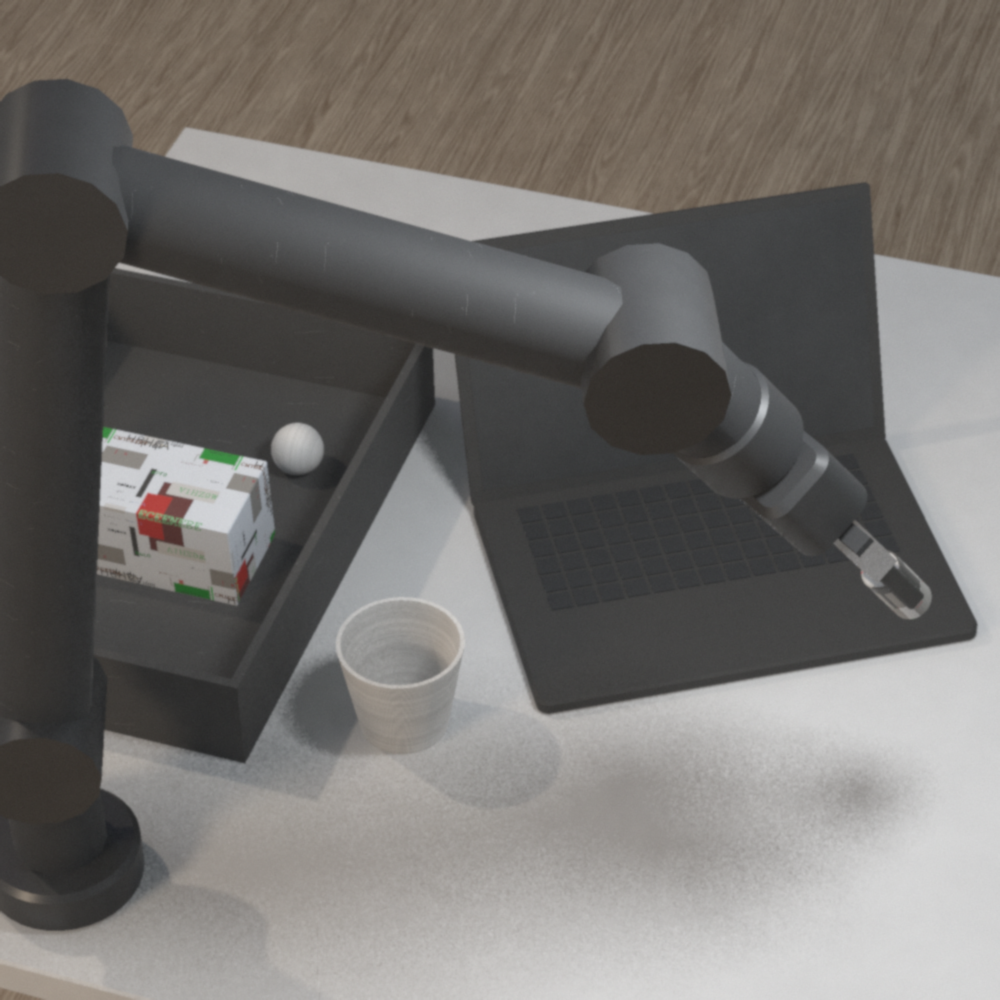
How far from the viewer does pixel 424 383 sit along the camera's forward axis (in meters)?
2.248

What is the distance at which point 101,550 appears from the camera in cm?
212.8

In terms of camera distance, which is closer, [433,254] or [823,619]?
[433,254]

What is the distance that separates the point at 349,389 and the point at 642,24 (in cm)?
176.8

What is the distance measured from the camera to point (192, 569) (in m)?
2.110

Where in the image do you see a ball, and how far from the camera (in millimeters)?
(297, 449), 2199 millimeters

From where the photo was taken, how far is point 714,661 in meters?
2.061

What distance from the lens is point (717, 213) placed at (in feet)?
7.075

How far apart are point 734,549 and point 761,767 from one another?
0.205 m

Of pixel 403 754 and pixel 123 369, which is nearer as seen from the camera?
pixel 403 754

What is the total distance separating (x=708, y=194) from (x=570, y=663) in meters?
1.689

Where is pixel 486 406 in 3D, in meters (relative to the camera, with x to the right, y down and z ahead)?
(-0.010, -0.069, 2.165)

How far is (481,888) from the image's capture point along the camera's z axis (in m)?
1.925

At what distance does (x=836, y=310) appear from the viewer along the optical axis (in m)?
2.198

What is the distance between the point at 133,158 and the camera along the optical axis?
155.1 centimetres

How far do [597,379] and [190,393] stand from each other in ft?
2.622

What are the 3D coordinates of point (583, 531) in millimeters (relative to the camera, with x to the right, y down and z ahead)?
(62, 23, 2163)

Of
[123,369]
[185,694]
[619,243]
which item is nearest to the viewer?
[185,694]

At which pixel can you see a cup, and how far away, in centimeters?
[401,658], 204.2 centimeters
